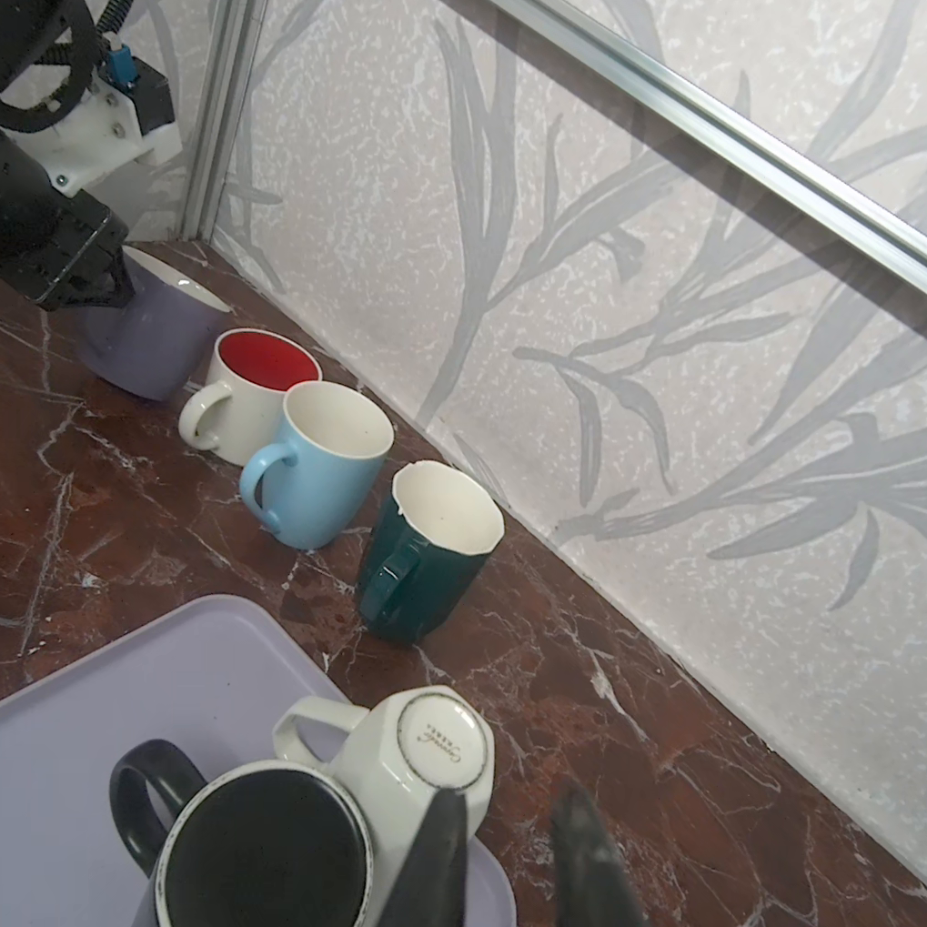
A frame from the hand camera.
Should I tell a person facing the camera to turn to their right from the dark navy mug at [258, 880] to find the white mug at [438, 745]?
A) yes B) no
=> B
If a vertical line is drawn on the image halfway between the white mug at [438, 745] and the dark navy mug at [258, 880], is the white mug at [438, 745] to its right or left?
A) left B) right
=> B
